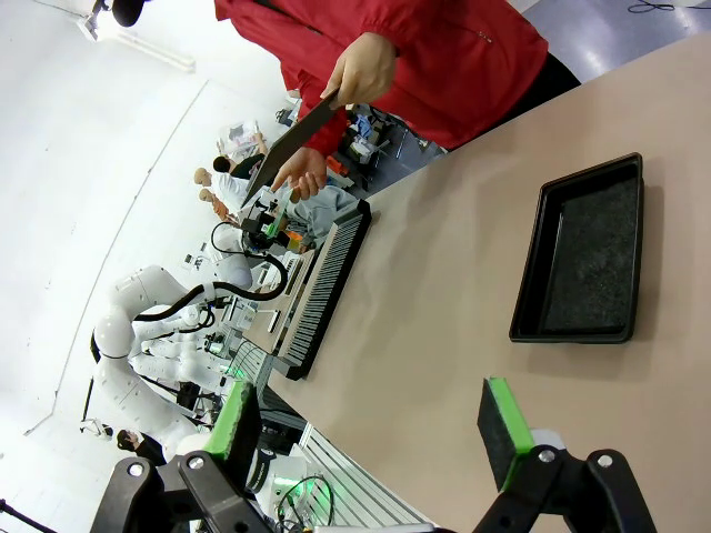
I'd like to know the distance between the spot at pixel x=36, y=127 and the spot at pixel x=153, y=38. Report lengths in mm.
Roughly 2117 millimeters.
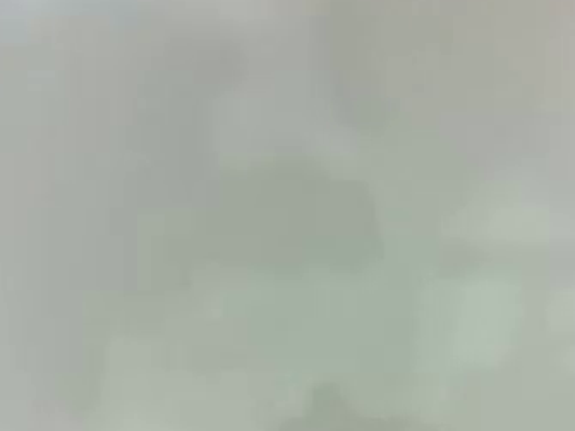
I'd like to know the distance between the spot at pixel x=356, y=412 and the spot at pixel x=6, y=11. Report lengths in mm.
Roughly 260 millimeters.
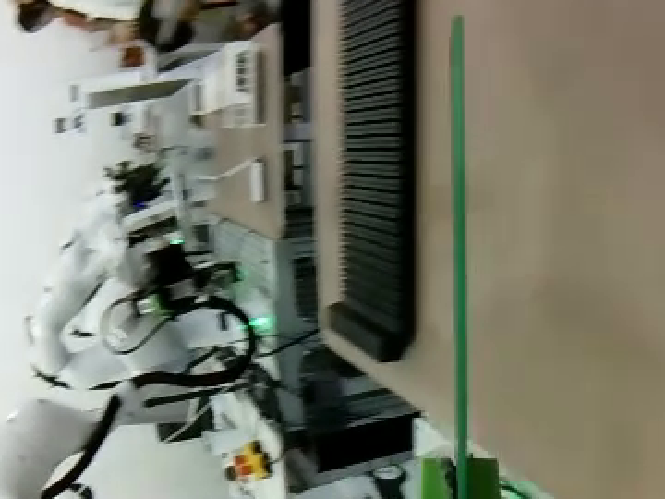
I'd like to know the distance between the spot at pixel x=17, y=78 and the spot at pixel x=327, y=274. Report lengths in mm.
Roughly 4550 millimeters.
